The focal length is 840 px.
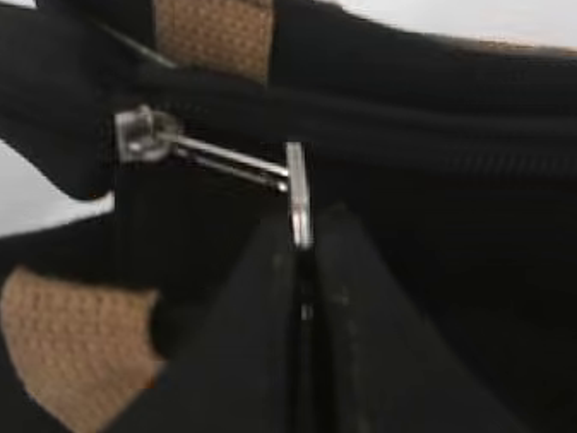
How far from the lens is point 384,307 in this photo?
0.306 feet

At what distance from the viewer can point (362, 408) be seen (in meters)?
0.076

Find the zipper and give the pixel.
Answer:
(216, 154)

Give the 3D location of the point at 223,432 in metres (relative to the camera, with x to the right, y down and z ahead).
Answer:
(-0.005, 0.018, 0.073)

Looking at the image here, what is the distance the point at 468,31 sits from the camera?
13.91 inches

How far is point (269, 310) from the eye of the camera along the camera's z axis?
93 millimetres

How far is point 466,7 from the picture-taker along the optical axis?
1.173 feet

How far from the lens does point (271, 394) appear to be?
79 mm

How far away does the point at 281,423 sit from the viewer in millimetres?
74

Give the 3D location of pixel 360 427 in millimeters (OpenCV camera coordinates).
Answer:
(6, 17, 73)

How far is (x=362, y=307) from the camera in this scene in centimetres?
9.3
